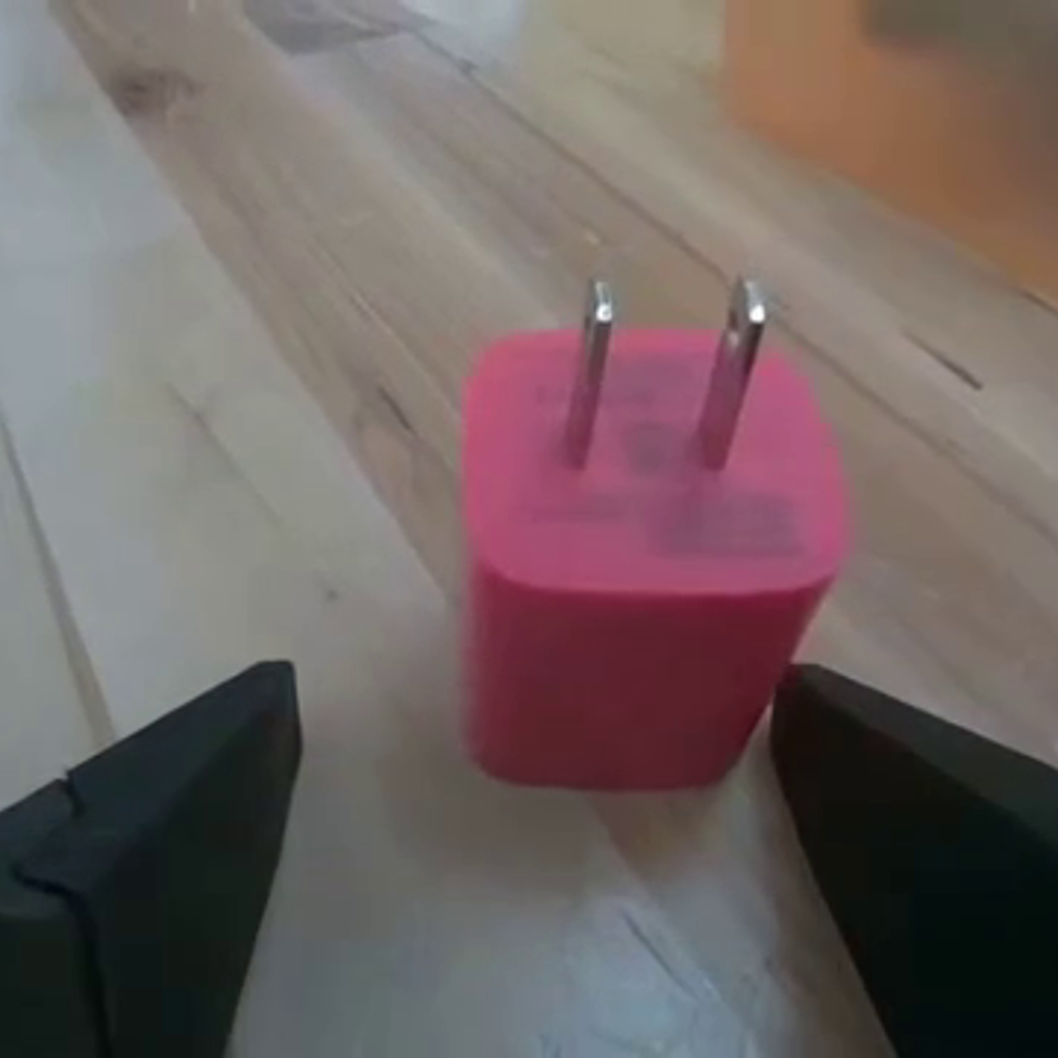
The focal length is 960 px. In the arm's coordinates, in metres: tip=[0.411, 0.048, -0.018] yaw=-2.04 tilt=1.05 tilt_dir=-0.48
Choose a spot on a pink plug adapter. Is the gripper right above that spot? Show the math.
Pink plug adapter: at (648, 553)
Spot straight below the gripper: (542, 700)
Offset right in the picture ≈ 0.005 m
Offset up in the picture ≈ -0.005 m, ignoring height (the point only appears above the landing spot because of the viewpoint)
Picture right, in the arm's axes = (cos(yaw), sin(yaw)) = (cos(-2.04), sin(-2.04)) = (-0.452, -0.892)
Picture up, in the arm's axes = (-sin(yaw), cos(yaw)) = (0.892, -0.452)
Move = offset right × picture right + offset up × picture up = 0.005 × (-0.452, -0.892) + (-0.005) × (0.892, -0.452) = (-0.007, -0.002) m
New position = tip + move = (0.411, 0.048) + (-0.007, -0.002) = (0.404, 0.046) m
Length of the move = √((-0.007)² + (-0.002)²) = 0.007 m
Lined up (within 0.02 m)? 0.007 < 0.02, so yes
